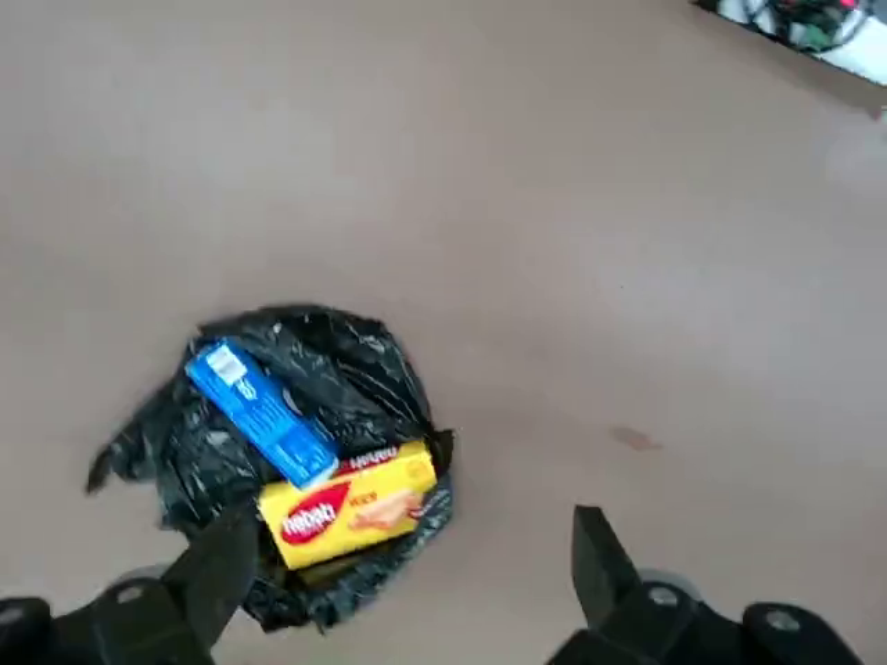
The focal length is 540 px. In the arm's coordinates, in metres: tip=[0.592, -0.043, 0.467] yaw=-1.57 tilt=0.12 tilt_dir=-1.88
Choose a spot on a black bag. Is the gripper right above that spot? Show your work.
Black bag: pixel (347, 374)
Where the gripper would land: (400, 318)
Gap right in the image ≈ -0.058 m
Gap up in the image ≈ -0.056 m
Image right, in the arm's axes = (cos(yaw), sin(yaw)) = (cos(-1.57), sin(-1.57)) = (0.001, -1.000)
Image up, in the arm's axes = (-sin(yaw), cos(yaw)) = (1.000, 0.001)
Move = gap right * image right + gap up * image up = -0.058 * (0.001, -1.000) + (-0.056) * (1.000, 0.001) = (-0.056, 0.058) m
Target = tip + move = (0.592, -0.043) + (-0.056, 0.058) = (0.536, 0.015) m
Distance to move = sqrt((-0.056)^2 + 0.058^2) = 0.081 m
Lined up (within 0.02 m)? 0.081 >= 0.02, so no
